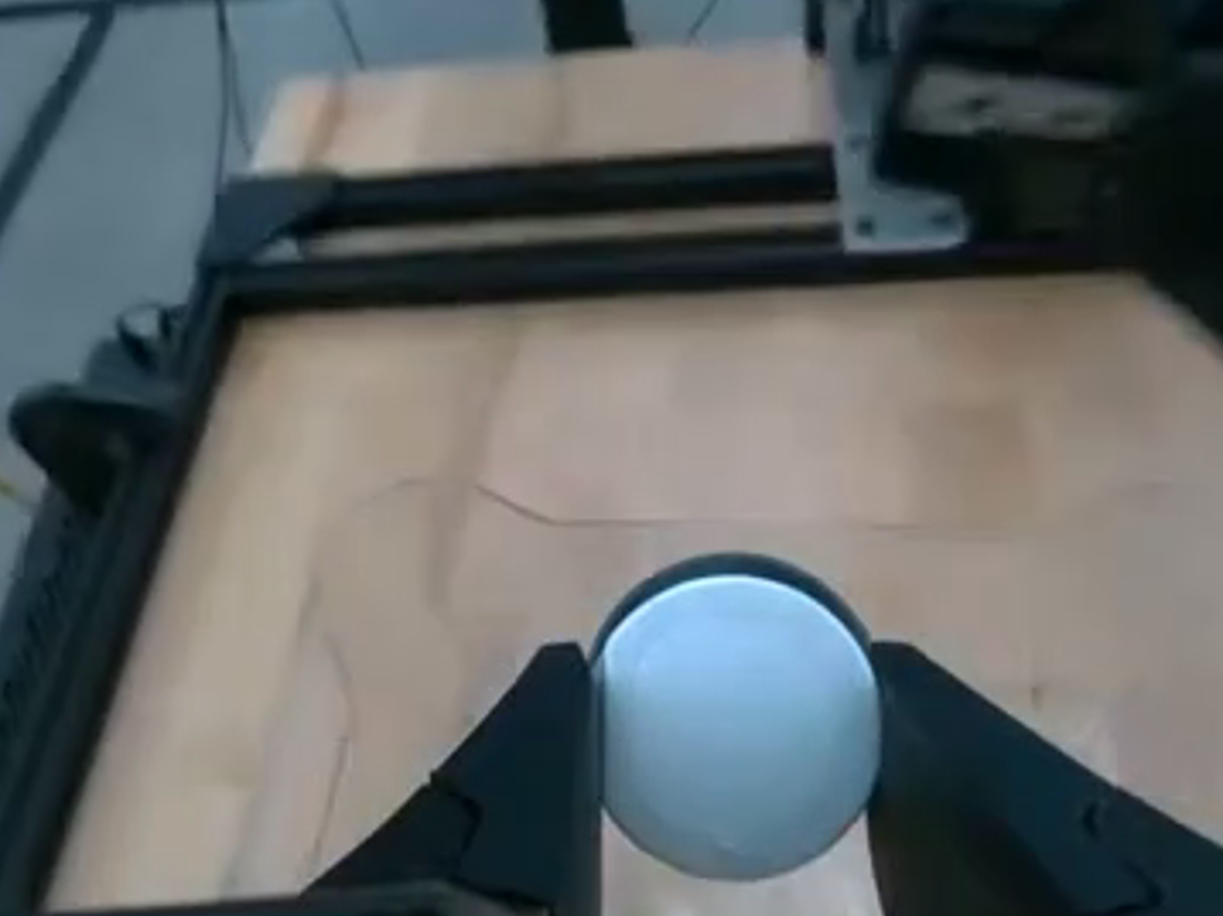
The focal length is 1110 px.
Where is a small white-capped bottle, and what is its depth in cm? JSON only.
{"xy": [732, 716], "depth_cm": 9.5}
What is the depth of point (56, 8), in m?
2.342
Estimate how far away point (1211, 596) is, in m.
0.379
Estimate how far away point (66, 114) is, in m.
2.115
